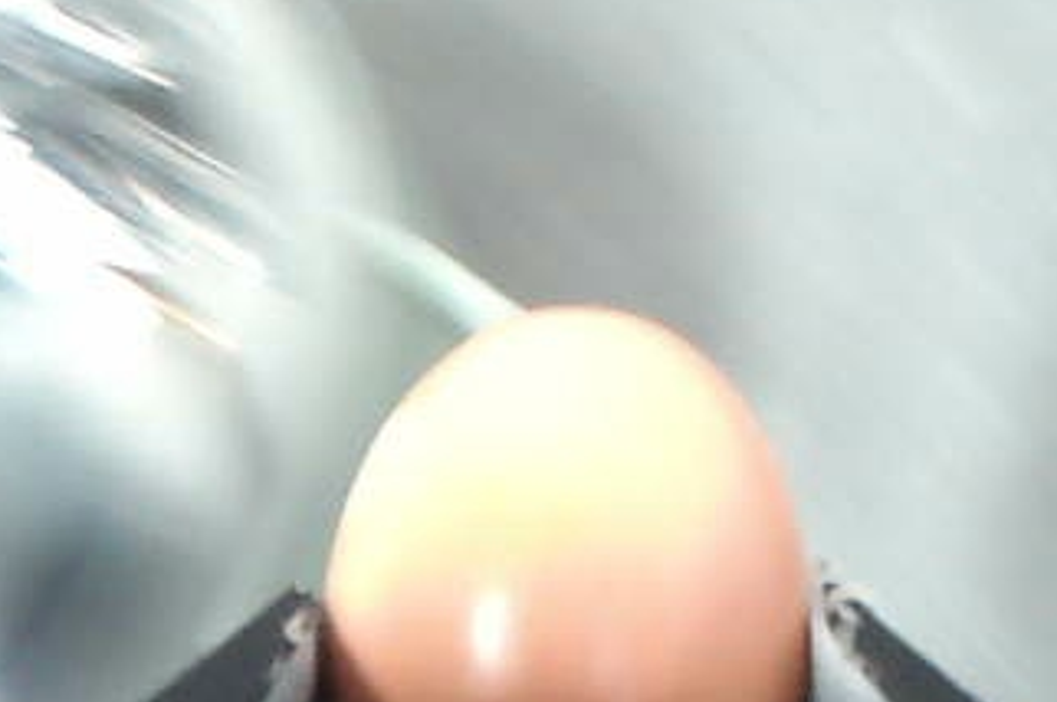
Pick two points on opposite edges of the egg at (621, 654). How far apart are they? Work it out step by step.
Real size ≈ 3.8 cm
Edges: (326, 654), (805, 654)
Size in pixels = 805 - 326 = 479 px
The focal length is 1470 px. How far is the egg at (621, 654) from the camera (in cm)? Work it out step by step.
Distance = focal length * real size / size in pixels = 1470 * 3.8 / 479 = 11.7 cm
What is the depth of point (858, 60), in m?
0.388
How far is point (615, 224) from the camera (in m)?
0.379
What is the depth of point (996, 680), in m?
0.314
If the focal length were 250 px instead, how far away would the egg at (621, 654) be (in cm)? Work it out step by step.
Distance = focal length * real size / size in pixels = 250 * 3.8 / 479 = 2.0 cm
